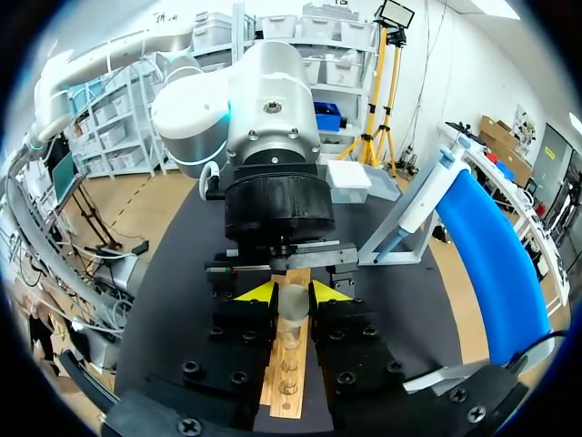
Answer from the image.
estimated depth of the surface at (378, 100) (centimeters): 176.5
estimated depth of the surface at (236, 266) (centimeters): 15.5
estimated depth of the surface at (390, 324) (centimeters): 27.6
